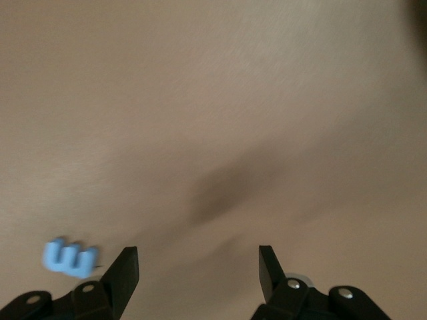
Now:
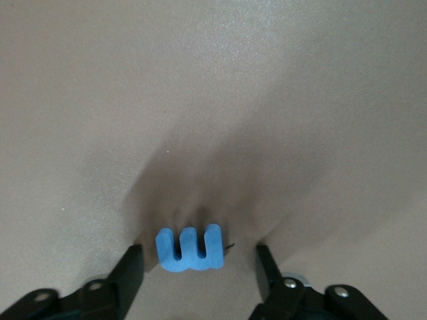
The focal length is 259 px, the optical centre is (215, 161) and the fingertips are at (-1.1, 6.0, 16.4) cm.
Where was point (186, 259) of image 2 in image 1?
[60, 265]
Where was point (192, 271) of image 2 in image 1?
[63, 274]
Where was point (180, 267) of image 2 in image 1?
[55, 268]
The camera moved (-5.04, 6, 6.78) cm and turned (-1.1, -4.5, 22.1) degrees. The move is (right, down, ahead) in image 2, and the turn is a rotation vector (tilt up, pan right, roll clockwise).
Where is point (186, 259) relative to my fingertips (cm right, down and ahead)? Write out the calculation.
In image 1: (60, 265)
Lens distortion: small
Corrected for the turn = (60, 265) rotated by (1.1, 4.5, -22.1) degrees = (134, 300)
Parallax in x = 134 - 186 = -52 px
Pixels from centre = 134 - 215 = -81 px
Depth = (focal length × move right - pixels from centre × move ahead) / parallax = (259 × (-5.04) - (-81) × 6.78) / (-52) = (-1305.36 - (-549.18)) / (-52) = -756.18 / (-52) = 14.5 cm
Right of the camera = (x - centre x) × depth / focal length = (186 - 215) × 14.5 / 259 = -1.6 cm
Down from the camera = (y - centre y) × depth / focal length = (259 - 161) × 14.5 / 259 = 5.5 cm
From the fingertips = (right, down, depth) - fingertips = (-1.6, 5.5, 14.5) - (-1.1, 6.0, 16.4) = (-0.5, -0.5, -1.9) cm
Between the fingers? yes
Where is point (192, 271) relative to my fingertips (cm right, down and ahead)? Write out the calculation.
In image 1: (63, 274)
Lens distortion: small
Corrected for the turn = (63, 274) rotated by (1.1, 4.5, -22.1) degrees = (139, 307)
Parallax in x = 139 - 192 = -53 px
Pixels from centre = 139 - 215 = -76 px
Depth = (focal length × move right - pixels from centre × move ahead) / parallax = (259 × (-5.04) - (-76) × 6.78) / (-53) = (-1305.36 - (-515.28)) / (-53) = -790.08 / (-53) = 14.9 cm
Right of the camera = (x - centre x) × depth / focal length = (192 - 215) × 14.9 / 259 = -1.3 cm
Down from the camera = (y - centre y) × depth / focal length = (271 - 161) × 14.9 / 259 = 6.3 cm
From the fingertips = (right, down, depth) - fingertips = (-1.3, 6.3, 14.9) - (-1.1, 6.0, 16.4) = (-0.2, 0.3, -1.5) cm
Between the fingers? yes
